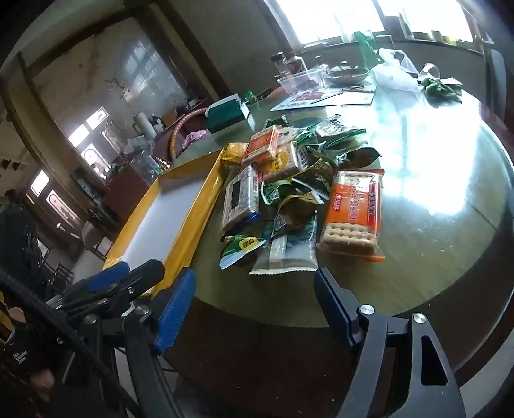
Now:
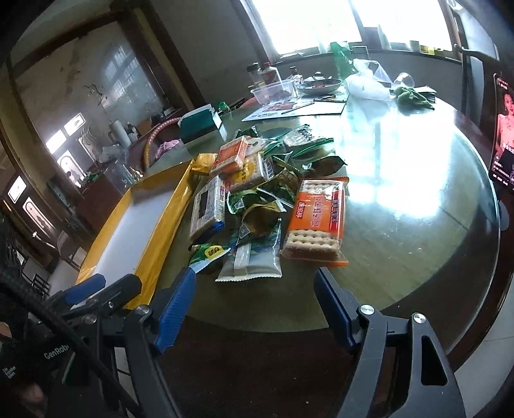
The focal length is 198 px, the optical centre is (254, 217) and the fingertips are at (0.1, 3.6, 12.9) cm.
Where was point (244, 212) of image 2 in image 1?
[279, 203]
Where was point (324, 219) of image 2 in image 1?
[362, 212]
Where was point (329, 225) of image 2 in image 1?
[366, 219]
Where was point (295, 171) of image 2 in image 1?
[330, 161]
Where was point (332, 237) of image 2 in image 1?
[370, 231]
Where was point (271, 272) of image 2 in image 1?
[307, 266]
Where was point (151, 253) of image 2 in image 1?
[182, 243]
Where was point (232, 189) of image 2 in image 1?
[266, 179]
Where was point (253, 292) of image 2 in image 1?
[287, 285]
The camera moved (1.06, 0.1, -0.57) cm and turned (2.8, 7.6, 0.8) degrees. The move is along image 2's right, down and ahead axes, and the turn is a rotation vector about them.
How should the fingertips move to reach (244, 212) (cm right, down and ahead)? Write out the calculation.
In image 1: (279, 203)
Lens distortion: small
With the camera's turn undone = (279, 203) rotated by (-2.8, -7.6, -0.8) degrees = (252, 213)
Shift in x = 252 − 244 = 8 px, too small to triangulate
Depth by eye ≈ 23.3 cm
Right of the camera = (x − centre x) × depth / focal length = (244 − 254) × 23.3 / 198 = -1.2 cm
Down from the camera = (y − centre y) × depth / focal length = (212 − 217) × 23.3 / 198 = -0.6 cm
Offset = (right, down, depth) − fingertips = (-1.2, -0.6, 23.3) − (0.1, 3.6, 12.9) = (-1.3, -4.2, 10.4) cm
Between the fingers? no
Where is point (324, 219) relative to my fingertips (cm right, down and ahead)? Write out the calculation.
In image 1: (362, 212)
Lens distortion: too large to triangulate
Depth by eye ≈ 19.7 cm
Right of the camera ≈ 7.3 cm
Down from the camera ≈ 0.2 cm
Offset = (right, down, depth) − fingertips = (7.3, 0.2, 19.7) − (0.1, 3.6, 12.9) = (7.2, -3.4, 6.8) cm
Between the fingers? no
